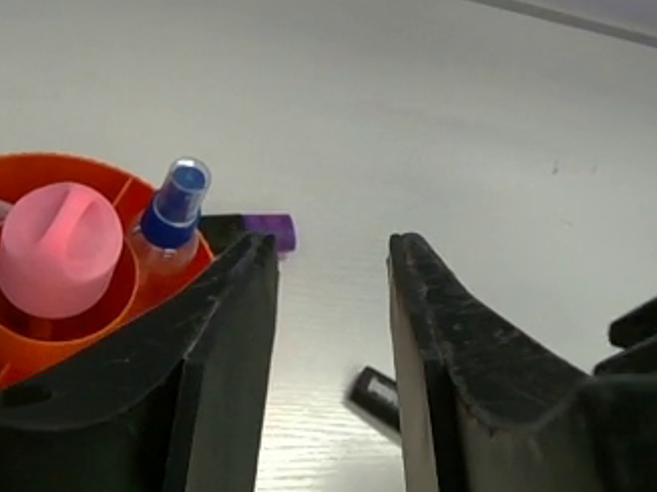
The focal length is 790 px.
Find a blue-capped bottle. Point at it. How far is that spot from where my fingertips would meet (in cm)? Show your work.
Where the fingertips would meet: pixel (328, 245), depth ≈ 14.9 cm
Blue-capped bottle: pixel (167, 223), depth ≈ 32.9 cm
Ahead = object depth − fingertip depth = 32.9 − 14.9 = 18.0 cm
Right of the fingertips ≈ -7.4 cm
Down from the fingertips ≈ 1.1 cm
Distance = √(ahead² + right² + down²) = √(18.0² + (-7.4)² + 1.1²) = 19.5 cm
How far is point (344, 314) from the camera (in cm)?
48.6
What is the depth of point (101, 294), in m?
0.299
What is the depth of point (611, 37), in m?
0.816
